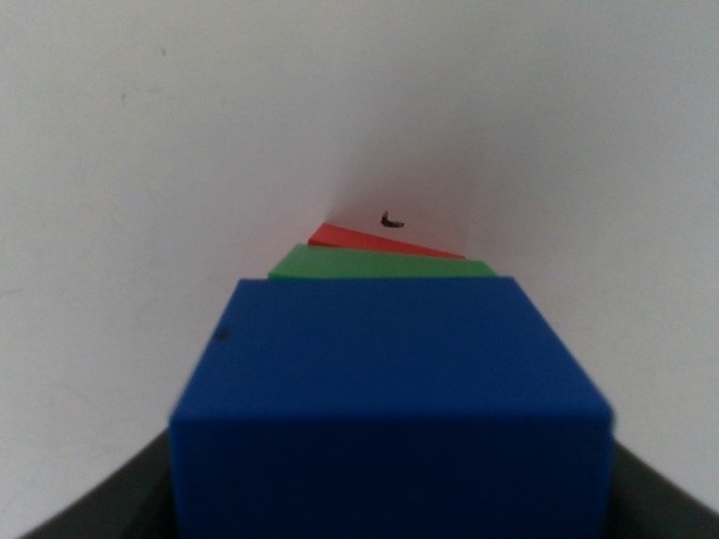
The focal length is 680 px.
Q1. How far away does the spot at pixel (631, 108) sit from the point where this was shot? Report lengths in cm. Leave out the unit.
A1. 21.6

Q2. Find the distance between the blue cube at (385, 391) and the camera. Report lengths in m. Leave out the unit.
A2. 0.080

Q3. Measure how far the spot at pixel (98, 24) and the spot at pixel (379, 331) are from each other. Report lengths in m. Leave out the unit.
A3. 0.167

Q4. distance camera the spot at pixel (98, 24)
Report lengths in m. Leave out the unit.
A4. 0.214

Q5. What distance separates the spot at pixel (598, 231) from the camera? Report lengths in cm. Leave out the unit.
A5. 22.0

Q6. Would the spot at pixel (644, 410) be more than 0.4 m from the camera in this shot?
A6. Nope

